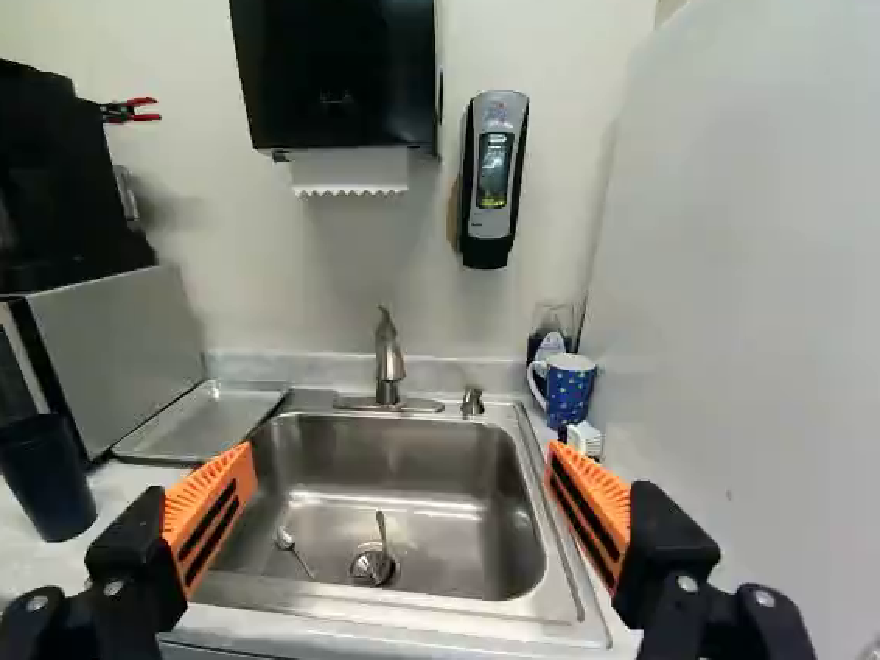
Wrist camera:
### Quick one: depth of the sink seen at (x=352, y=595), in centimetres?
roughly 44.7 centimetres

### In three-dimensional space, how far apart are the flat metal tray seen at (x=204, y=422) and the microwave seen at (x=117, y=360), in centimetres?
roughly 20.8 centimetres

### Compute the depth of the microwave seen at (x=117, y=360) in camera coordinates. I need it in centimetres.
roughly 69.1 centimetres

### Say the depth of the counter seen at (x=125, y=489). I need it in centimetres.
roughly 61.9 centimetres

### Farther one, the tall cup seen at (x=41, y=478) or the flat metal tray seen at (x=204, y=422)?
the flat metal tray

